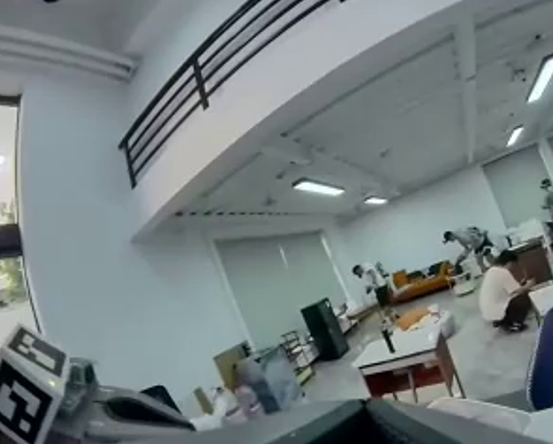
(1) Measured from the camera, is the spot at pixel x=331, y=128 farther than the spot at pixel x=164, y=292?
Solution: No.
(2) what depth is the spot at pixel x=433, y=93 at
[meters]
Solution: Roughly 2.61 meters.
(3) Is the spot at pixel x=143, y=192 less than 2 meters from the camera?
Solution: No.
(4) Need depth of the spot at pixel x=531, y=345 from the camera. [meters]
Solution: Roughly 1.74 meters.
